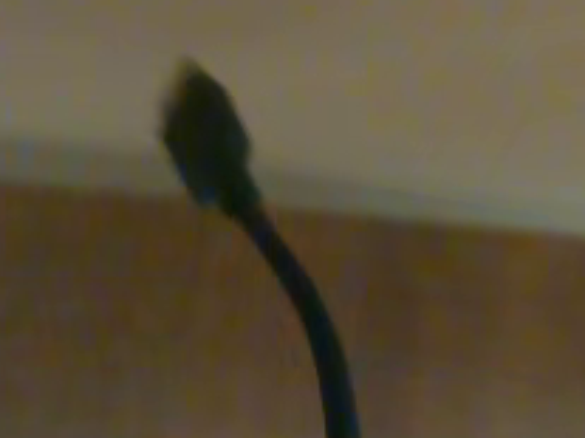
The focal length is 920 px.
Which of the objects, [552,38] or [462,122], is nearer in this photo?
[552,38]

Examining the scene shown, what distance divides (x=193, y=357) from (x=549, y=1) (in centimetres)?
16.5

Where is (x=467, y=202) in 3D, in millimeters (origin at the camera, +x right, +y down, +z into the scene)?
(64, -6, 331)

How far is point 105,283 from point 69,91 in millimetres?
69

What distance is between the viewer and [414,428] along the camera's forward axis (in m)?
0.300

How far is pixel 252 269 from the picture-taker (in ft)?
1.098

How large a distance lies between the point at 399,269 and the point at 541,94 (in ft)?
0.270

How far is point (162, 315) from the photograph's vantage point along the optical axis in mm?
330

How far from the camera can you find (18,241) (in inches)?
13.87

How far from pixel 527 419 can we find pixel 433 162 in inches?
3.67

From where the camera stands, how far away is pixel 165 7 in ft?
0.922

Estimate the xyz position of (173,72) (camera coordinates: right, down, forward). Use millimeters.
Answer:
(-37, -46, 305)

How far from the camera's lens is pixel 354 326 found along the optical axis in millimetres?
320

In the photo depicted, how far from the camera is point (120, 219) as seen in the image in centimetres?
35.1

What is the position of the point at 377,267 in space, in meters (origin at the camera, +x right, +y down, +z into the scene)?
(0.031, 0.018, 0.329)

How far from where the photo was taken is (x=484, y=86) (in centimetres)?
28.1

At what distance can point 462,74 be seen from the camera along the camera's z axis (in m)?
0.279

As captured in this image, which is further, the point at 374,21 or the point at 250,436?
the point at 250,436

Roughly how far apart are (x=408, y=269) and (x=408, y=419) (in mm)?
55

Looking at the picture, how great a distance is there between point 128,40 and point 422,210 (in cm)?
11.7
